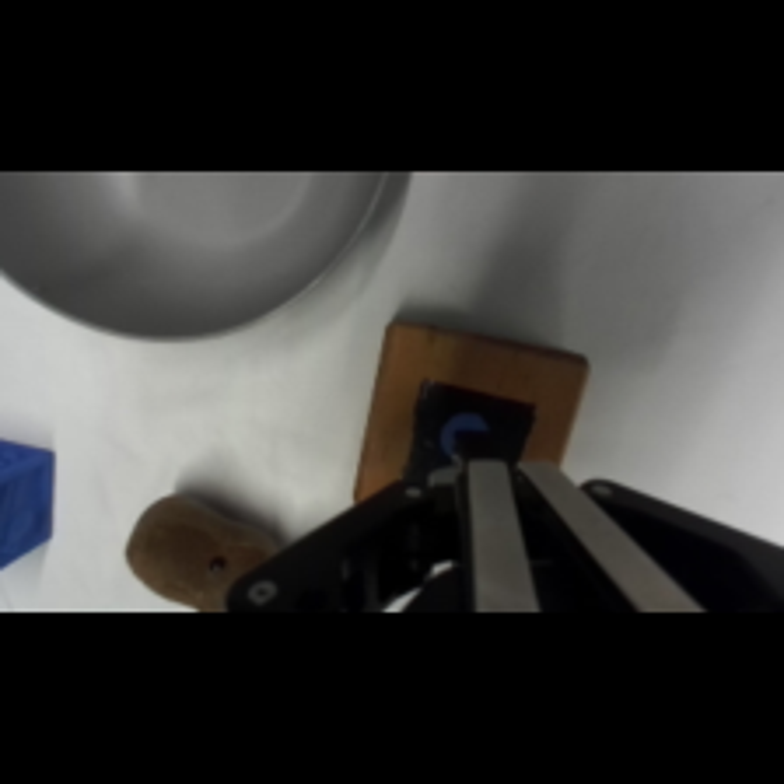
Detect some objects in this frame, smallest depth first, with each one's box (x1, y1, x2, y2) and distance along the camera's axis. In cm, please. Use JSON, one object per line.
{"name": "wooden block", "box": [357, 326, 588, 500], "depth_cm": 17.9}
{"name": "gray metal bowl", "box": [0, 172, 388, 340], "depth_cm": 19.7}
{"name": "blue plastic block", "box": [0, 441, 56, 570], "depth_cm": 22.4}

